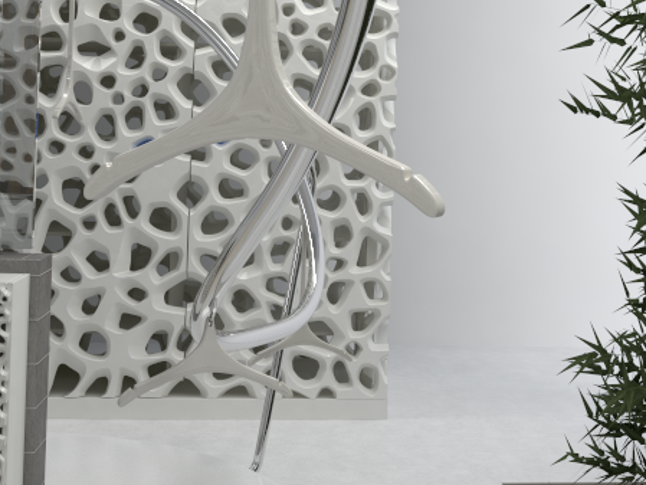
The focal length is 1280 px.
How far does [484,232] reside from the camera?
8673 millimetres

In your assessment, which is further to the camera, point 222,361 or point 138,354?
point 138,354

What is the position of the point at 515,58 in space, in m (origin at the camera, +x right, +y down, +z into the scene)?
(1.31, -1.25, 8.58)

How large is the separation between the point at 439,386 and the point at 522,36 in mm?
2643

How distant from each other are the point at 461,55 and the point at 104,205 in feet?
10.4

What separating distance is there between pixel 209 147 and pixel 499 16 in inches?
119

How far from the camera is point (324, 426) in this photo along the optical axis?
628cm

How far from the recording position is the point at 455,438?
239 inches

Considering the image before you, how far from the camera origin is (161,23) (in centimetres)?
626

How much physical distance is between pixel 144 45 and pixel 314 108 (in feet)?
13.1

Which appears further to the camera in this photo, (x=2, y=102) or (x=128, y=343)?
(x=128, y=343)

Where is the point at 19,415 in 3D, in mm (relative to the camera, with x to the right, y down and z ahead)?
(-882, 499, 3918)

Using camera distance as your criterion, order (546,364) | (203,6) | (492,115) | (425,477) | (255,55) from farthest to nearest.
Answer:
(492,115), (546,364), (203,6), (425,477), (255,55)

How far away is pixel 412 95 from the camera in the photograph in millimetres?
8578

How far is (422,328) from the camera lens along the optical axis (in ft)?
28.6

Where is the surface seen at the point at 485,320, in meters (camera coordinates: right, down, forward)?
(1.11, 0.53, 8.72)

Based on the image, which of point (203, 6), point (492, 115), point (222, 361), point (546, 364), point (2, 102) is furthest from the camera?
point (492, 115)

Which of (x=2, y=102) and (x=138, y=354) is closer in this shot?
(x=2, y=102)

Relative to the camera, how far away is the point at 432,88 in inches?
338

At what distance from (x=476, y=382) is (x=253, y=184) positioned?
6.52ft

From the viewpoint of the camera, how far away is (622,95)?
132 inches

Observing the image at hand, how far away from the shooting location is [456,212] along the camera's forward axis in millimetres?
8653

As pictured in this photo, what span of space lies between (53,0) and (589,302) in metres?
4.30
